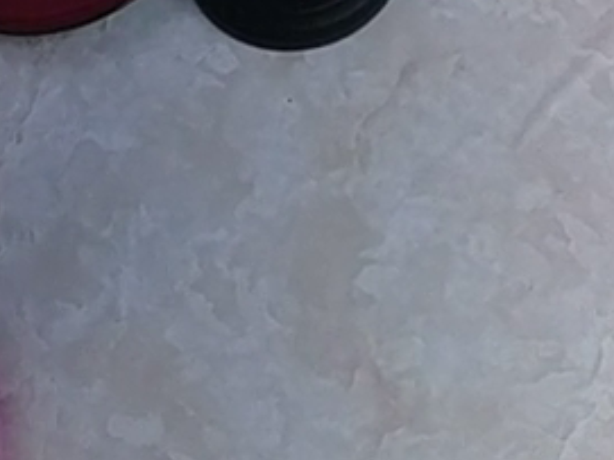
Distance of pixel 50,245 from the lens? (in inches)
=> 14.4 in
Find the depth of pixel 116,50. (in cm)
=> 38.9 cm
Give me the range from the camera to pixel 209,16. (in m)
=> 0.385 m
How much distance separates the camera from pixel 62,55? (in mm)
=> 391 mm
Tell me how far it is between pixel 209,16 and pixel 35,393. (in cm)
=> 20.0 cm
